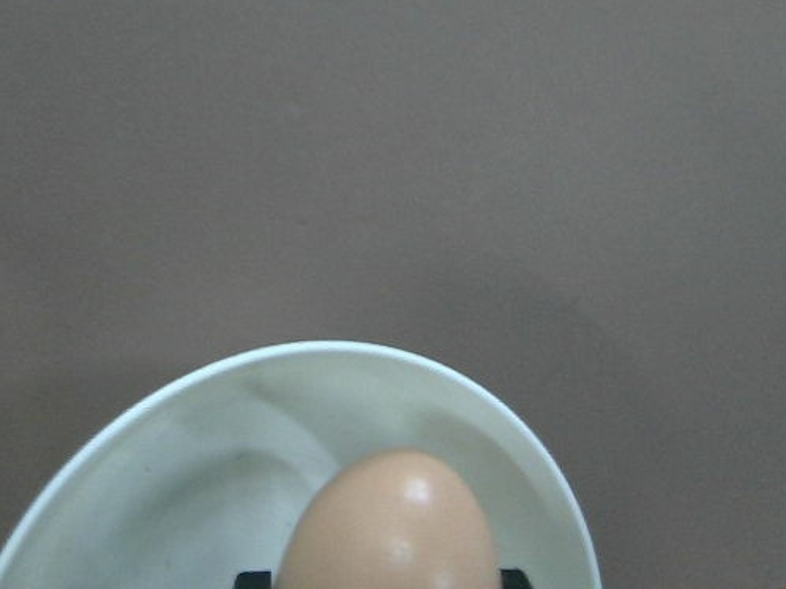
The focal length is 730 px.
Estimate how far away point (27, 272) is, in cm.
17.1
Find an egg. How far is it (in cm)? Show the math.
Location: (396, 521)
Endpoints: (300, 518), (485, 518)
Span in pixels = 485 − 300 = 185 px
Actual span ≈ 3.8 cm
Distance from the camera = focal length × actual span / span in pixels = 730 × 3.8 / 185 = 15.0 cm
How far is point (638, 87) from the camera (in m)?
0.23
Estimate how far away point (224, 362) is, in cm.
16.7
